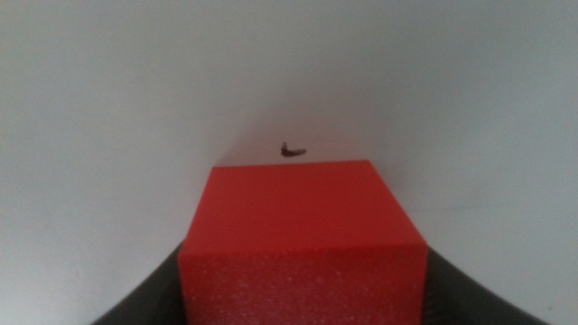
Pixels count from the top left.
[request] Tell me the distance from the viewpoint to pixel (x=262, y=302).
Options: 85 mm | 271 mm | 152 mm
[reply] 85 mm
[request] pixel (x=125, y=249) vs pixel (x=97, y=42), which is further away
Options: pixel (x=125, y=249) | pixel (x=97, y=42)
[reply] pixel (x=125, y=249)
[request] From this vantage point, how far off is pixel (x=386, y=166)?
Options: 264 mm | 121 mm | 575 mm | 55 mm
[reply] 121 mm
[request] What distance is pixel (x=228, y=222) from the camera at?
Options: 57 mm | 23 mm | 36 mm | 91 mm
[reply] 91 mm
